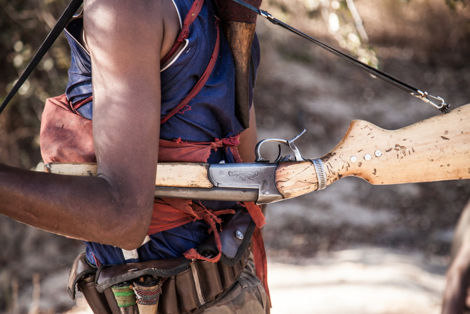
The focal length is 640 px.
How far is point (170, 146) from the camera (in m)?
0.873
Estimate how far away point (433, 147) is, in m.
0.902
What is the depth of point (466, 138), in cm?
89.6
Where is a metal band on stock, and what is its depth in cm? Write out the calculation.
Location: (319, 173)
Opposite edges: (316, 158), (323, 189)
Apparent size = √((323 − 316)² + (189 − 158)²) = 32 px
Actual size ≈ 4.5 cm
Distance = focal length × actual size ÷ apparent size = 640 × 4.5 ÷ 32 = 90.0 cm
